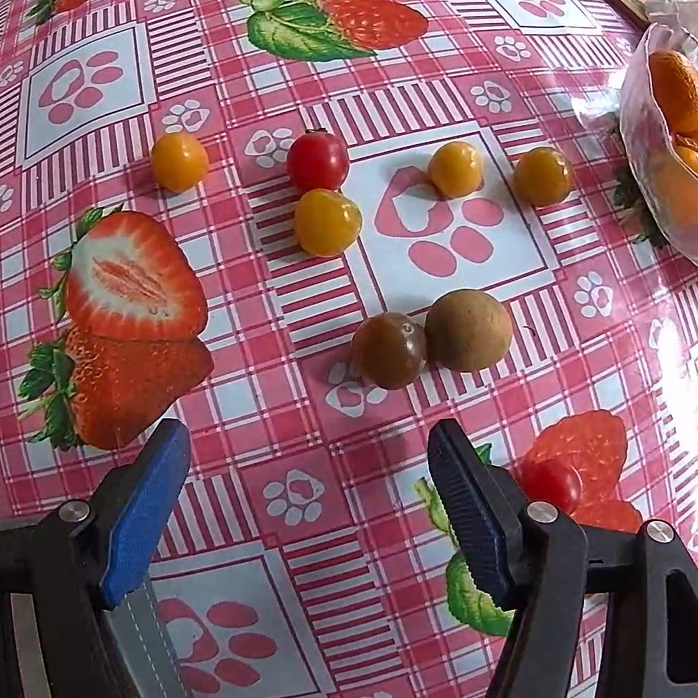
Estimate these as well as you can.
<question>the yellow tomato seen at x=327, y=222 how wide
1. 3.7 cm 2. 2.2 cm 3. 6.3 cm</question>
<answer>2</answer>
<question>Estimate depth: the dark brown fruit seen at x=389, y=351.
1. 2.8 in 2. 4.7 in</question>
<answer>2</answer>
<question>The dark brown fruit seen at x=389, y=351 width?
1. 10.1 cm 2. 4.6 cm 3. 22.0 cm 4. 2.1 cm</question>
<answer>4</answer>
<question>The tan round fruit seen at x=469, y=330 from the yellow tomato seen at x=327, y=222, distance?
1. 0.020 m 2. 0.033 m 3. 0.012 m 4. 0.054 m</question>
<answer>4</answer>
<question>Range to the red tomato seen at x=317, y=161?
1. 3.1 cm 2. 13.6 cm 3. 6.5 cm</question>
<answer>2</answer>
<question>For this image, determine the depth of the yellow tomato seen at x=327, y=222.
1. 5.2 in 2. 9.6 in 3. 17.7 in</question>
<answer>1</answer>
